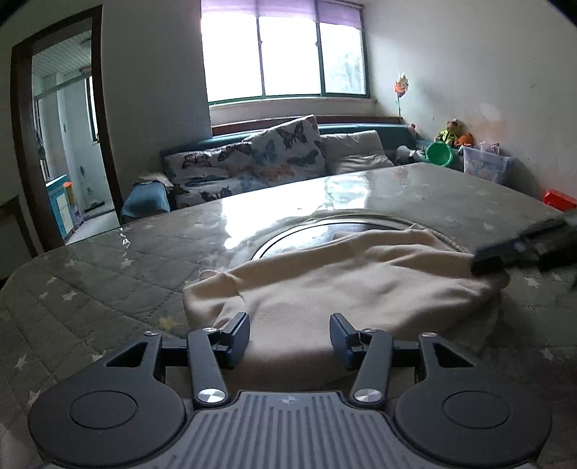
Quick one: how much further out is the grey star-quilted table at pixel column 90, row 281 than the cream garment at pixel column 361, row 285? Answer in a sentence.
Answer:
The grey star-quilted table at pixel column 90, row 281 is farther from the camera than the cream garment at pixel column 361, row 285 by 3.5 in.
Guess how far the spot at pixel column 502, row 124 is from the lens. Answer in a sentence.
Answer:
From where the picture was taken, the spot at pixel column 502, row 124 is about 57.6 in away.
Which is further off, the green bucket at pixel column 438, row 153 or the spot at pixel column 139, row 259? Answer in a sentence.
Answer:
Of the green bucket at pixel column 438, row 153 and the spot at pixel column 139, row 259, the one with the larger depth is the green bucket at pixel column 438, row 153.
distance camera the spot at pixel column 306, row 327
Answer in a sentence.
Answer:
The range from the camera to the spot at pixel column 306, row 327 is 6.4 in.
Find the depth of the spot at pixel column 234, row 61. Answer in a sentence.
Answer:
The estimated depth of the spot at pixel column 234, row 61 from the camera is 83.4 in.
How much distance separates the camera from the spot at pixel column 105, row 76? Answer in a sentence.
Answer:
The spot at pixel column 105, row 76 lies at roughly 47.7 in from the camera.
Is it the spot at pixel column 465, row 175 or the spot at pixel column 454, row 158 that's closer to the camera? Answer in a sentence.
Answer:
Of the two, the spot at pixel column 465, row 175 and the spot at pixel column 454, row 158, the one nearest the camera is the spot at pixel column 465, row 175.
